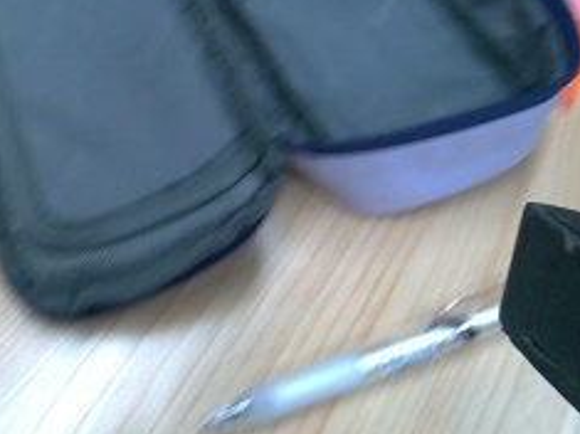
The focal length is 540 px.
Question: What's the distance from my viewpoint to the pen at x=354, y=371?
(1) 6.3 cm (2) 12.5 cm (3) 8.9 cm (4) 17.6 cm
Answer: (4)

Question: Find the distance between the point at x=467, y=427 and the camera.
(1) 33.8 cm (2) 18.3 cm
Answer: (2)

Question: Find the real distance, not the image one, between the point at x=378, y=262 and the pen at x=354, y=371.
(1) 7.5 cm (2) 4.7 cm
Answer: (2)

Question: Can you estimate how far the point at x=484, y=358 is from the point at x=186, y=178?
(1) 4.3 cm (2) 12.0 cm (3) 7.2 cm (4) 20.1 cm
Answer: (2)

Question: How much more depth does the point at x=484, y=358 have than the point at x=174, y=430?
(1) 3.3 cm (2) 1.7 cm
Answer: (1)

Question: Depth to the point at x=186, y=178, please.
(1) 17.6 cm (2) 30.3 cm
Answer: (1)

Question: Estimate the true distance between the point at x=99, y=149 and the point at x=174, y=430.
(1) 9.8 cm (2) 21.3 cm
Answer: (1)

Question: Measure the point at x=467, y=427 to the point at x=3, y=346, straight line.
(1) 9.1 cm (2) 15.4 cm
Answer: (2)

